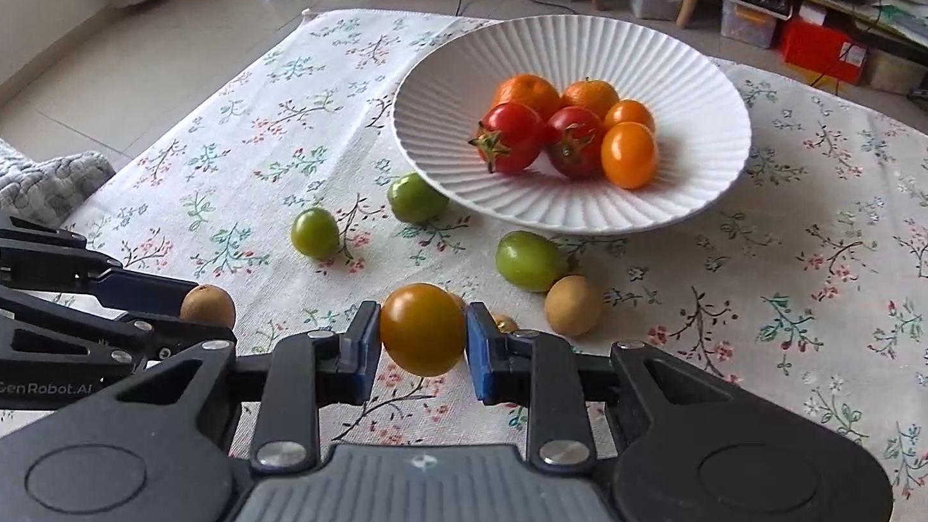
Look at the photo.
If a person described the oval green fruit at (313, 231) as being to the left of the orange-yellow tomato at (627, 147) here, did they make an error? No.
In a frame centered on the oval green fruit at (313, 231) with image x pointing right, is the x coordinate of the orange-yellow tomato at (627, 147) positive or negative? Positive.
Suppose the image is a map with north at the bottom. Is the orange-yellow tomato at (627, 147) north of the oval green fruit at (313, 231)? No.
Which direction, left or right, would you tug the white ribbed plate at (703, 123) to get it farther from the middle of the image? Right.
